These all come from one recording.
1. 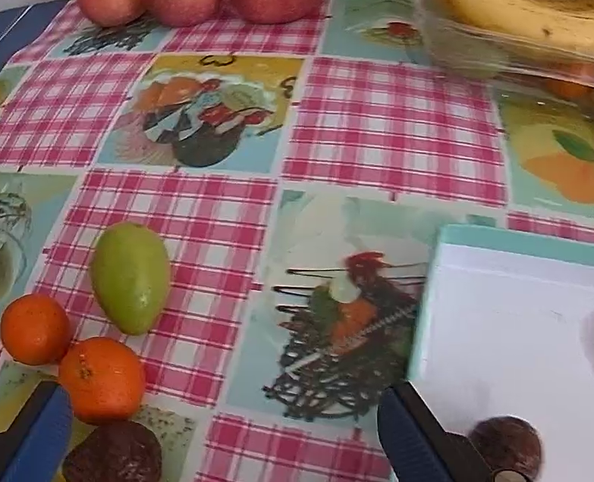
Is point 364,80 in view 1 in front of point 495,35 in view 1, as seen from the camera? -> no
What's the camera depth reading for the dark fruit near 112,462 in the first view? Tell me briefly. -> 6.0 inches.
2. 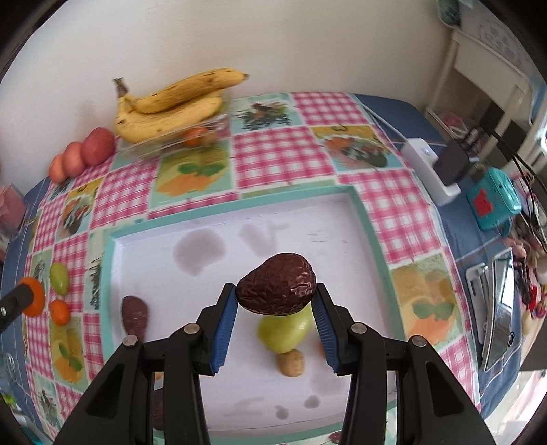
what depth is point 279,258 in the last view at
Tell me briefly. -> Roughly 4.4 inches from the viewpoint.
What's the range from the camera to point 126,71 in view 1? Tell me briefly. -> The camera is 12.7 inches from point 126,71 in view 1.
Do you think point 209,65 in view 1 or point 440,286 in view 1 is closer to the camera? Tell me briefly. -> I'd say point 440,286 in view 1.
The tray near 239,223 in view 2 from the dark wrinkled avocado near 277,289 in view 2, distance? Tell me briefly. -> That's roughly 5.3 inches.
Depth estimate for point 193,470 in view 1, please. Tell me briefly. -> Roughly 6.9 inches from the viewpoint.
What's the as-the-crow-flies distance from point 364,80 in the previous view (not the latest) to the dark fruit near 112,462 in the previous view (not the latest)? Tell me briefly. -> Close to 10.4 inches.
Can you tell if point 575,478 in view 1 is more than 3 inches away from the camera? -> yes
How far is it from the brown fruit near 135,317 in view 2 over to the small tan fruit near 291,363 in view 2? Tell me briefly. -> Around 5.9 inches.
